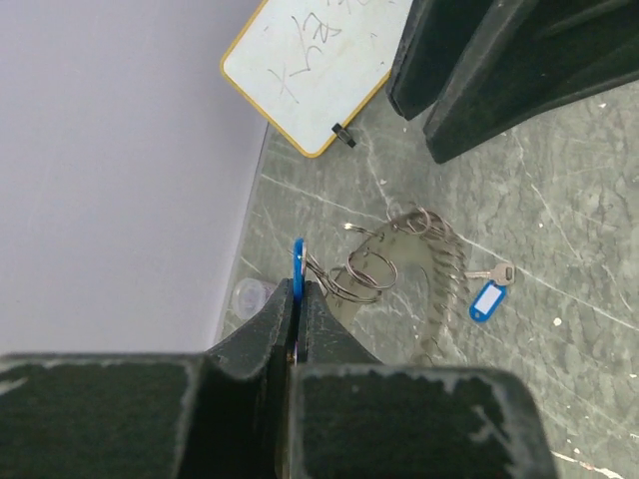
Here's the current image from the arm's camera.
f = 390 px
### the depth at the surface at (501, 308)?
404 mm.

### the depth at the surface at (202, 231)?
655 mm.

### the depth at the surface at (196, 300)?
658 mm.

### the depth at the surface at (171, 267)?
617 mm.

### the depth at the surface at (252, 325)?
96 mm.

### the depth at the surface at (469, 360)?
411 mm.

